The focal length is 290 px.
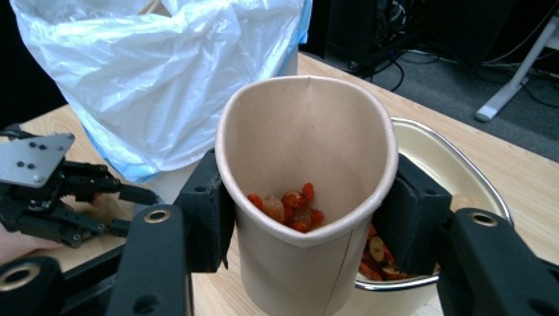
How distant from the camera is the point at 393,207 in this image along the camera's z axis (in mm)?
84

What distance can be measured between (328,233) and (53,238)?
0.31m

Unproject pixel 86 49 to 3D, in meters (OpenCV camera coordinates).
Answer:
(-0.102, -0.058, 0.151)

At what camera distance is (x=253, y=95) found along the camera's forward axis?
0.10 m

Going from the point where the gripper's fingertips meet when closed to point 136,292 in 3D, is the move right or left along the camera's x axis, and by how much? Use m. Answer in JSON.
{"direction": "left", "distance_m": 0.033}

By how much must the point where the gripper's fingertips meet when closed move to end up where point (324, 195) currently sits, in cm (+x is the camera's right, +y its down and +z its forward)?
(1.4, 1.2, 3.0)

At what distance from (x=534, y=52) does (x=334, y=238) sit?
186.3 centimetres

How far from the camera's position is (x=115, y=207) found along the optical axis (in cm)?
36.9

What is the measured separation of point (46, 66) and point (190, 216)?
0.15m

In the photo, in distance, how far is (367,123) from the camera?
3.81 inches

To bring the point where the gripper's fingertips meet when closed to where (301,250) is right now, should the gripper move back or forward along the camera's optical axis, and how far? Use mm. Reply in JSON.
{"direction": "back", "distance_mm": 41}

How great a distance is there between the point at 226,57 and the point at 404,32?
1.92 m

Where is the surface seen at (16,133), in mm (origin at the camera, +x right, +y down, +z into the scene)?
(-238, -22, 258)

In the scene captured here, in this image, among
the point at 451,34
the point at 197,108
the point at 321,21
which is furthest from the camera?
the point at 451,34

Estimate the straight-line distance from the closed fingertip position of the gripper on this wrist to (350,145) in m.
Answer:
0.02

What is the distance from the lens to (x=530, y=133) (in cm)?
131.3

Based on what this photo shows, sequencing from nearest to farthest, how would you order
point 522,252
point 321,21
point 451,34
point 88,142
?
point 522,252 → point 88,142 → point 321,21 → point 451,34

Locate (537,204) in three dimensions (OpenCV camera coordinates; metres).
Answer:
(0.305, 0.055, 0.336)

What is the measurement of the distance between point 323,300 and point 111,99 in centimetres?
15.8

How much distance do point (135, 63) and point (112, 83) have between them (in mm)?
18

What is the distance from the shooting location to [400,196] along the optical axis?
8.0 cm

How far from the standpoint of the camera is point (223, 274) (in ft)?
0.99

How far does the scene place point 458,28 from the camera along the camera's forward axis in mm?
1559

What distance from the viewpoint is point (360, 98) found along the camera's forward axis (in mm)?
98

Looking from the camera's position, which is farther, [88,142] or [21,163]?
[88,142]

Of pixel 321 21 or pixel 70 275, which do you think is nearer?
pixel 70 275

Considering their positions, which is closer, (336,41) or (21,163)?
(21,163)
